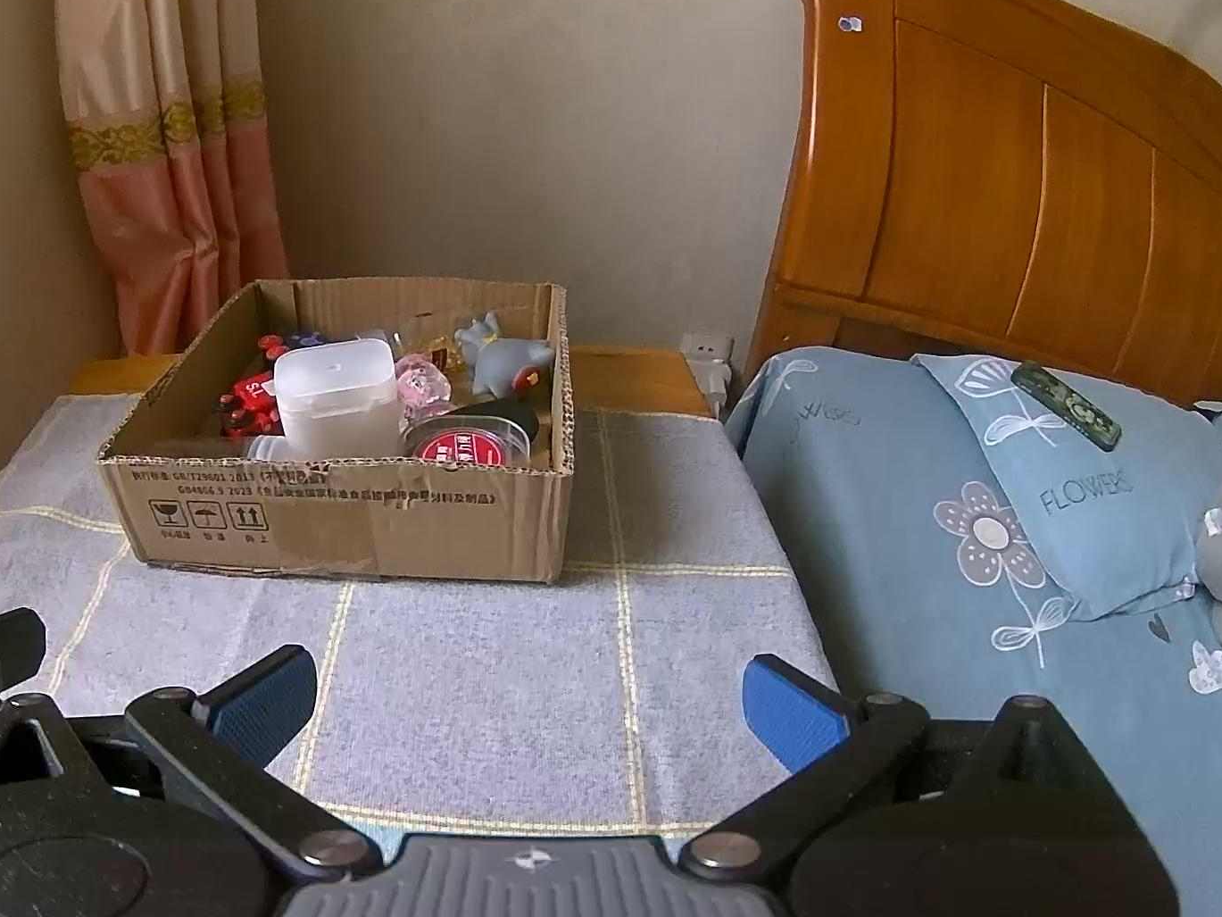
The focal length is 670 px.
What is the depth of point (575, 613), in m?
0.347
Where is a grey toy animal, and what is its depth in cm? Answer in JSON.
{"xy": [502, 365], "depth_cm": 44.0}
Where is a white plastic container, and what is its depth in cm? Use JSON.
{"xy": [338, 402], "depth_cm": 33.1}
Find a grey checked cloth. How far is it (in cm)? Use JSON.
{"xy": [581, 704], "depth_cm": 30.5}
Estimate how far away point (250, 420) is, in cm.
38.4
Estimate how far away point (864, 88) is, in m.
0.629
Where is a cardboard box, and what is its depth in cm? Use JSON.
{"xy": [224, 514], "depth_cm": 32.0}
